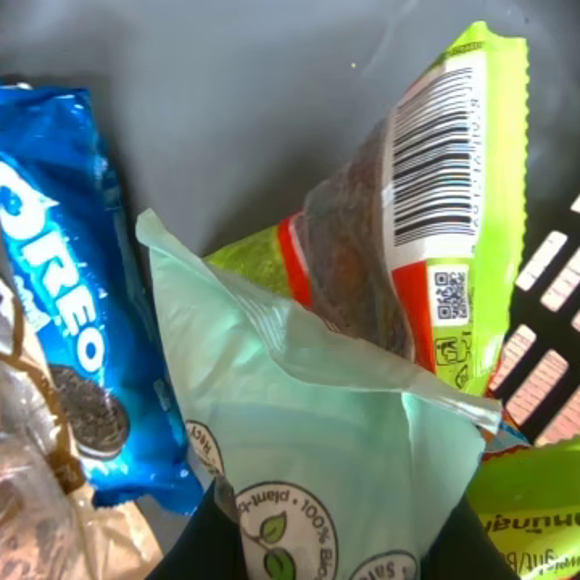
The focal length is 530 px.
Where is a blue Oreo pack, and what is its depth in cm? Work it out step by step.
Pixel: (36, 139)
Edges: (18, 86), (150, 492)
Apparent size = √((150 - 18)² + (492 - 86)²) = 427 px
Real size ≈ 17.7 cm
Depth = focal length · real size / apparent size = 530 · 17.7 / 427 = 22.0 cm
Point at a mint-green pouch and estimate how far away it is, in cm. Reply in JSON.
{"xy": [335, 435], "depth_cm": 6.5}
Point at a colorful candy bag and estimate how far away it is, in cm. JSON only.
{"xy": [397, 248], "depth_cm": 9.2}
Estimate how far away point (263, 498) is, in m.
0.06
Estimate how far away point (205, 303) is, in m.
0.08
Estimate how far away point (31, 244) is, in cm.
20.5
